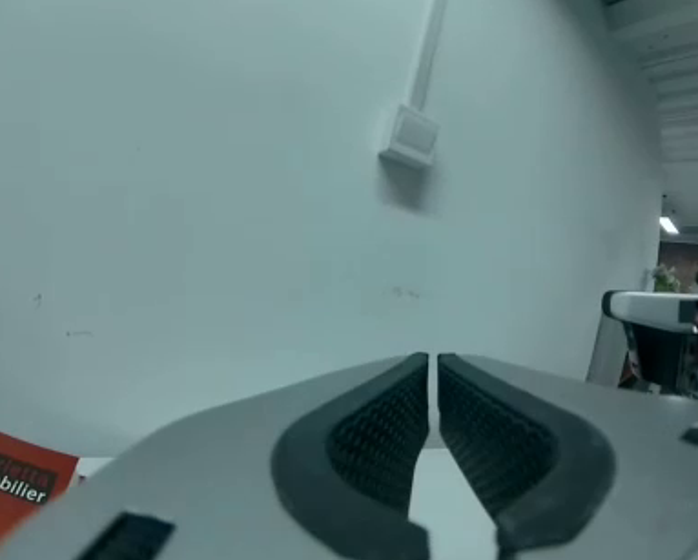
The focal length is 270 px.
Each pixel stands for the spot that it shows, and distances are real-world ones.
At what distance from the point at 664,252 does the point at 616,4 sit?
5506 millimetres

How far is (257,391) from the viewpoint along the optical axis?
1.483ft

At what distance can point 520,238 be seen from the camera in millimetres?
575

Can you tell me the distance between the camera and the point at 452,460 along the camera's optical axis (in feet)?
1.641

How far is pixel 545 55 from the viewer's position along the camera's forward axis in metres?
0.490

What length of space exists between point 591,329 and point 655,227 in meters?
1.070

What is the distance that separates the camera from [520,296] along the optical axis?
2.009 feet

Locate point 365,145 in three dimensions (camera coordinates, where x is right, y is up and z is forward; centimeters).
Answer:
(2.0, 22.0, 41.8)

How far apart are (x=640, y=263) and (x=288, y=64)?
69.77 inches

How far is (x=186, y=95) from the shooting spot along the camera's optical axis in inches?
12.85

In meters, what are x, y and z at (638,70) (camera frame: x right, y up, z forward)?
(1.693, 1.220, 0.742)

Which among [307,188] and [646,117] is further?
[646,117]

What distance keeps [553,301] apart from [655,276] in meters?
1.171

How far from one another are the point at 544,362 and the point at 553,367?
0.249 ft

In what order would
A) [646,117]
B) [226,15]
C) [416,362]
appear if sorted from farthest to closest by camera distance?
[646,117] > [226,15] > [416,362]

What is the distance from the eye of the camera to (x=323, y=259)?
442 mm

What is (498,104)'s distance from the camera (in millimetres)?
478

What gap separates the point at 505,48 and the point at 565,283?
714 mm

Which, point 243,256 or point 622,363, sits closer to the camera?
point 243,256

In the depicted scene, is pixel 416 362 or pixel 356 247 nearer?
pixel 416 362

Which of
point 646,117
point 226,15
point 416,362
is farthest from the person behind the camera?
point 646,117

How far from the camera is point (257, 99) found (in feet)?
1.166

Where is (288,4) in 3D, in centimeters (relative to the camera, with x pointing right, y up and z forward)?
(-12.9, 42.9, 32.0)
